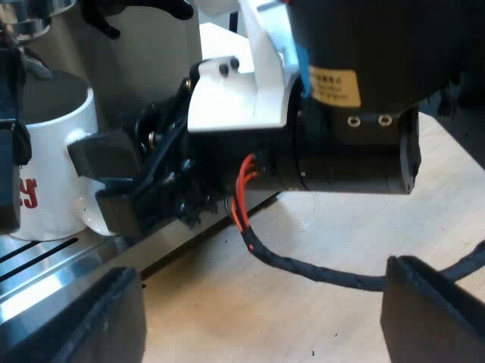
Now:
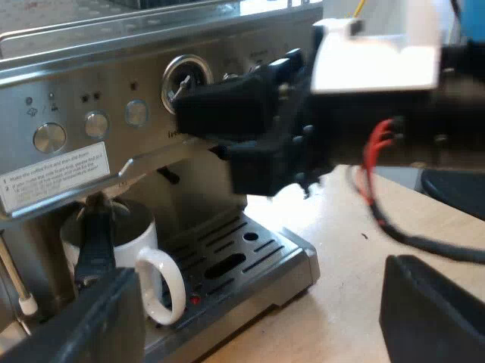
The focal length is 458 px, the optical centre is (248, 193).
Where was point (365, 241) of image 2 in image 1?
hidden
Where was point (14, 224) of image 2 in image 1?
out of view
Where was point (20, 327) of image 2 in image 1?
out of view
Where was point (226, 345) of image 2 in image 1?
[182, 257]
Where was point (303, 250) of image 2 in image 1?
hidden
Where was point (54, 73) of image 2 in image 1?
out of view
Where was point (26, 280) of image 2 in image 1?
out of view
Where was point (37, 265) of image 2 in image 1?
out of view
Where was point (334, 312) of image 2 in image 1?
[308, 220]
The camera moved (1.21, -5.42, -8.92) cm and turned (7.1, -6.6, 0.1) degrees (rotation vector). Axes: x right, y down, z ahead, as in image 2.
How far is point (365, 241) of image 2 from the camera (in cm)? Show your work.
Match in image 1: hidden, so can't triangulate
Depth ~ 63.7 cm
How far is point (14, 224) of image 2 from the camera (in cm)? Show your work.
Match in image 1: out of view, so can't triangulate
Depth ~ 28.1 cm
